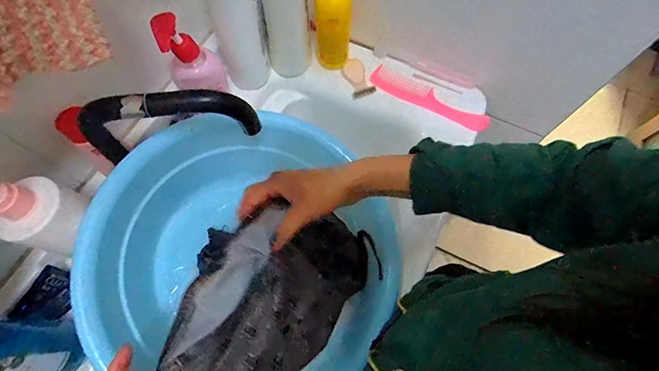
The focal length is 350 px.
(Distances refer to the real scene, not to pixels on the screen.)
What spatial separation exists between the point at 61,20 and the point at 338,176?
266 millimetres

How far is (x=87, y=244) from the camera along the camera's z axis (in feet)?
1.238

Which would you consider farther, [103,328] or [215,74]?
[215,74]

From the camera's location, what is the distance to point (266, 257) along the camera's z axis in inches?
12.43

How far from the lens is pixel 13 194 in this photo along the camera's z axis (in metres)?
0.328

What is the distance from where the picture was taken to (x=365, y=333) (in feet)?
1.442

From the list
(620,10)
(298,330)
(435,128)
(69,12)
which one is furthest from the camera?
(435,128)

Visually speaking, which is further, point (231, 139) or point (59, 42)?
point (231, 139)

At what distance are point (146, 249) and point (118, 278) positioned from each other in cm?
9.0

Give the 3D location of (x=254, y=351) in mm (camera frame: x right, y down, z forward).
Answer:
(-68, 149, 314)

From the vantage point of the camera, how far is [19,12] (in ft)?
0.809

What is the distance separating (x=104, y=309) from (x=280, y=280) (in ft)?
0.651

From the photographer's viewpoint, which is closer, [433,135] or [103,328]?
[103,328]

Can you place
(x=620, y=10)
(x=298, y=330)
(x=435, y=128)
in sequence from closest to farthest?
1. (x=298, y=330)
2. (x=620, y=10)
3. (x=435, y=128)

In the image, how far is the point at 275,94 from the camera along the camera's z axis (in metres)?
0.650

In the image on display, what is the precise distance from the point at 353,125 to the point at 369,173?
31.4cm

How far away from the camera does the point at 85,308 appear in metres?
0.359

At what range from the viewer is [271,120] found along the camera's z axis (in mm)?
484

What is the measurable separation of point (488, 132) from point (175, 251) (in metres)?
0.528

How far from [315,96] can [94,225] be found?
40.3 centimetres

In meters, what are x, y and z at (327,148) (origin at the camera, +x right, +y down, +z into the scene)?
(-0.003, -0.053, 0.506)

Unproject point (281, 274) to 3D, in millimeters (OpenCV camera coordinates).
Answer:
(-49, 90, 354)

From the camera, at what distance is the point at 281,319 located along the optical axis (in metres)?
0.341
